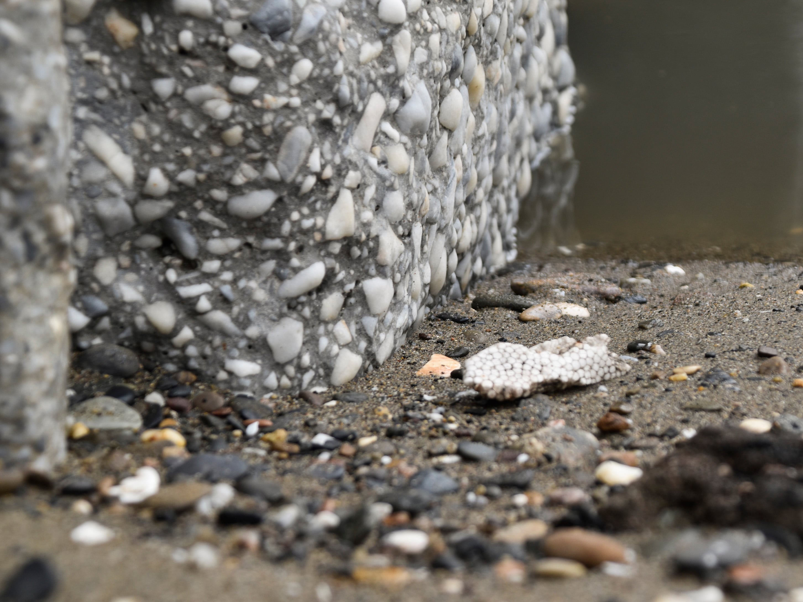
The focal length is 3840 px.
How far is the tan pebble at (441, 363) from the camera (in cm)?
166.1
